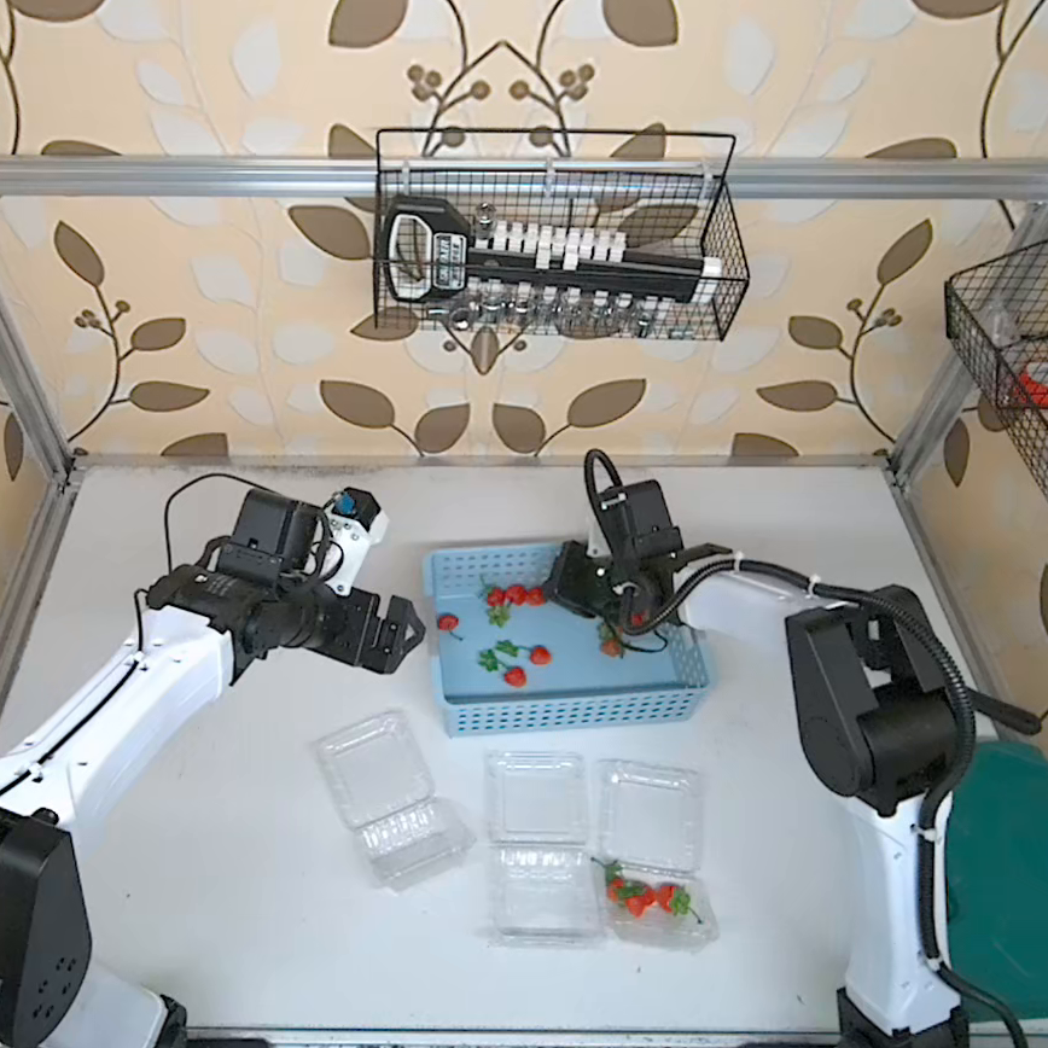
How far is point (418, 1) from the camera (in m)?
0.827
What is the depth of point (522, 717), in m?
0.941
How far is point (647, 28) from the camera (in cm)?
84.0
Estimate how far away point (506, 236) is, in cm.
83.4
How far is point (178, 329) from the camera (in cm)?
111.0
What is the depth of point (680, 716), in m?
0.961
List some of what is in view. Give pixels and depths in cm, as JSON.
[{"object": "black white tool set", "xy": [481, 272], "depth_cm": 87.4}, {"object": "red tape roll", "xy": [1042, 384], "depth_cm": 82.9}]
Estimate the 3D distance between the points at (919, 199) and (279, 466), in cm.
83.7
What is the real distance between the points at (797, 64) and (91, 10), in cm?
67.9
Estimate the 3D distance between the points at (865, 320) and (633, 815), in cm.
67.5
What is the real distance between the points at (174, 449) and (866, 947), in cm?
102.1
